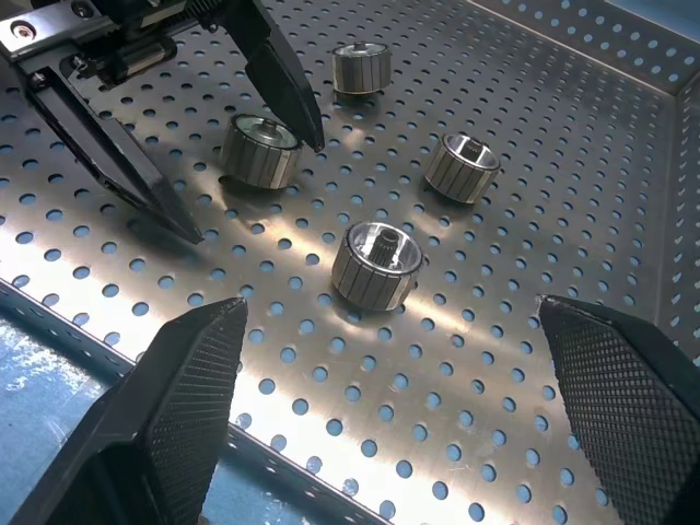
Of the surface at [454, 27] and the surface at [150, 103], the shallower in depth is the surface at [150, 103].
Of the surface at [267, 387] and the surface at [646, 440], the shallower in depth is the surface at [646, 440].
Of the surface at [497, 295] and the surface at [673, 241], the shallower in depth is the surface at [497, 295].
